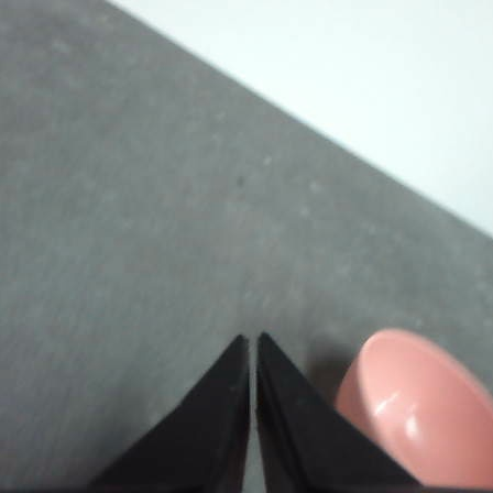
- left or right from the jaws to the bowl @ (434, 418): right
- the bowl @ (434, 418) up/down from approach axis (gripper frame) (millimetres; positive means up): -159
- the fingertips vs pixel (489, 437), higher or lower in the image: higher
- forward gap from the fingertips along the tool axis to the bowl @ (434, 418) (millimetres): 158
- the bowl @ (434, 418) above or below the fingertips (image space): below
